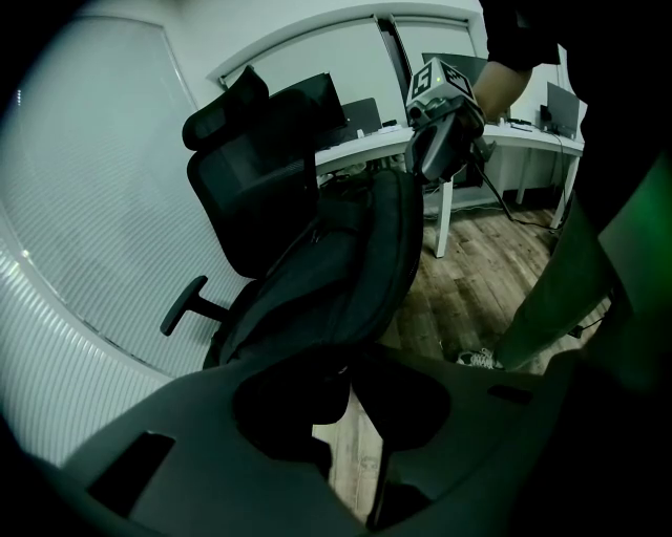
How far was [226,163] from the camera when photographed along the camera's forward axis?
1.376 feet

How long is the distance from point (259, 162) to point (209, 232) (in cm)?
42.0

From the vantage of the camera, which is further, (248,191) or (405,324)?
(405,324)

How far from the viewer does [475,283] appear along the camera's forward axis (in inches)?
30.36

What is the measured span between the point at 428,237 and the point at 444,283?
1.567 ft

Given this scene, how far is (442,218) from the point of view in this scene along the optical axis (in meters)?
0.813

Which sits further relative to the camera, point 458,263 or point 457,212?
point 457,212

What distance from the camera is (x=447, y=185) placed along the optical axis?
671 millimetres

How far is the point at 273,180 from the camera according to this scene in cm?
43.2

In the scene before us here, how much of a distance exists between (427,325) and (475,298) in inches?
13.02

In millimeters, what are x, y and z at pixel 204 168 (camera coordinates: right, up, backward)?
(-491, 366, -432)

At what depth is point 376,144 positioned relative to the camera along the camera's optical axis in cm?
58.0

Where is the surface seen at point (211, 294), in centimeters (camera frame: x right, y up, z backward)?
(-54.9, -12.5, -58.9)

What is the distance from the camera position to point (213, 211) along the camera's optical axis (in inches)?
19.87

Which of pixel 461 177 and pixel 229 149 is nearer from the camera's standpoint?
pixel 229 149

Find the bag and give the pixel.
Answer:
[326,273]

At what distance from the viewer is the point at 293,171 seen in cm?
41.2

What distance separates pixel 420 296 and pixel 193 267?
1.155 meters
